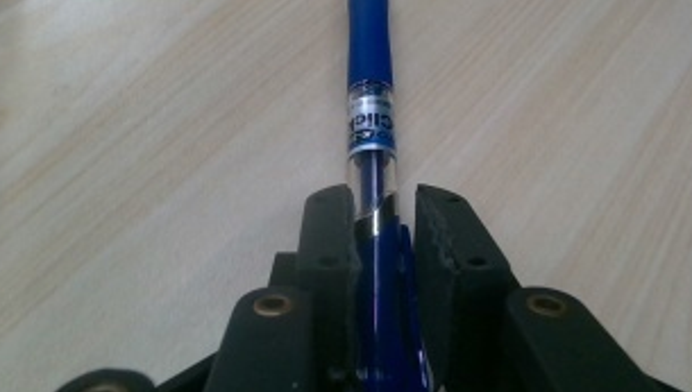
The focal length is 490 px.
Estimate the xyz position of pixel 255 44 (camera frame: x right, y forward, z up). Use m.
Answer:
(-0.026, 0.141, 0.044)

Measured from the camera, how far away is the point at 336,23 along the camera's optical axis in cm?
14.7

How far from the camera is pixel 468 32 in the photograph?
15.0 cm

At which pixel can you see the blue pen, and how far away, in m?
(370,96), 0.112 m

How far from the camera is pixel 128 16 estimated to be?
0.463 feet

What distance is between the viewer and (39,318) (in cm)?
10.3

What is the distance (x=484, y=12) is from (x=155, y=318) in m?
0.129

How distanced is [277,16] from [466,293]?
0.349 ft

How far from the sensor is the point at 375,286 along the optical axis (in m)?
0.090

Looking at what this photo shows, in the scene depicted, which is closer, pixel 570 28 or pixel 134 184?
pixel 134 184

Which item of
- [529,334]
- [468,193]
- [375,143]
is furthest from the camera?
[468,193]

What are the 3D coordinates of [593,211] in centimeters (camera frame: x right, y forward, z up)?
(6.3, 12.6, -0.4)

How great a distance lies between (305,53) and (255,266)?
0.211ft

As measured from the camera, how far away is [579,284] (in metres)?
0.117

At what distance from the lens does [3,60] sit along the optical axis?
0.131 m

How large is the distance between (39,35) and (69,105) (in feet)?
0.089

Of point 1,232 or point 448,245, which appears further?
point 1,232

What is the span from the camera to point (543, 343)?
0.205 ft
